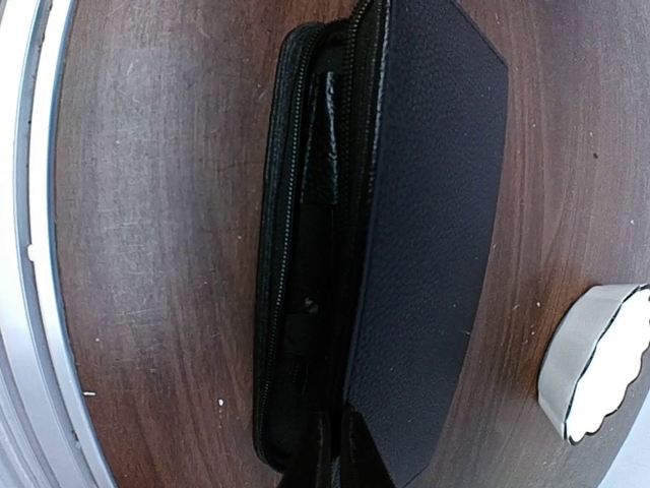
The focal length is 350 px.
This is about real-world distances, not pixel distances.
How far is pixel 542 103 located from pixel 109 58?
0.233m

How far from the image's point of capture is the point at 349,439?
0.243 feet

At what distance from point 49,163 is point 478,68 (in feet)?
0.586

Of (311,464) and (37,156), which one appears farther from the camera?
(37,156)

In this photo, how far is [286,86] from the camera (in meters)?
0.127

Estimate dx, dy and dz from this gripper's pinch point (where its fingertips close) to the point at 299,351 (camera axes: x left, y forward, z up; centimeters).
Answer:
(1.4, 4.3, 1.0)

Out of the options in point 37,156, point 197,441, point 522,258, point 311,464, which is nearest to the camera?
point 311,464

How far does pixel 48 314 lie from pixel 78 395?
4.5 centimetres

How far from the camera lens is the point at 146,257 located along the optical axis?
129 millimetres

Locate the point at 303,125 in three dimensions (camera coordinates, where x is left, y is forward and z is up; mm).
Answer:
(10, 124, 44)

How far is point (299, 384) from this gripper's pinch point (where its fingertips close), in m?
0.050

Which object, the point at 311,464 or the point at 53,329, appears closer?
the point at 311,464

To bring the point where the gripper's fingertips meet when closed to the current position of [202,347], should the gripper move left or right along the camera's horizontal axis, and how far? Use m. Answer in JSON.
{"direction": "left", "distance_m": 0.059}

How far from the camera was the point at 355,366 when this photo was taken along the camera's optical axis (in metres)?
0.089

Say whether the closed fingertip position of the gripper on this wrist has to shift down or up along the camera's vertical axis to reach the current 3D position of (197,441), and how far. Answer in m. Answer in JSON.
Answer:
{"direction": "down", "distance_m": 0.050}

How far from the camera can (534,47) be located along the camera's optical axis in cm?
16.5

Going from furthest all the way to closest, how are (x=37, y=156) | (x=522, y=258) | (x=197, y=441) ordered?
(x=522, y=258) → (x=197, y=441) → (x=37, y=156)

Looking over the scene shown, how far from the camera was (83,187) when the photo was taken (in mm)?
116

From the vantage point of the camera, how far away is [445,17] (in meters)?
0.093

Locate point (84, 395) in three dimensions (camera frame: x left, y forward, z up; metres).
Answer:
(0.122, 0.129, -0.077)

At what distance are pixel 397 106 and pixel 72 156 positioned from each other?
4.99 inches

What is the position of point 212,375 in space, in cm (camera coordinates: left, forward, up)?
(5.5, 14.7, -6.3)

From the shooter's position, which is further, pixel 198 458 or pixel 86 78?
pixel 198 458

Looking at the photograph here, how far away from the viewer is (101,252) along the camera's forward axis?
123mm

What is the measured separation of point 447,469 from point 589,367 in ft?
0.424

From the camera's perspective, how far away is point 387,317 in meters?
0.095

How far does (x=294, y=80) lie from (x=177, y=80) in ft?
0.156
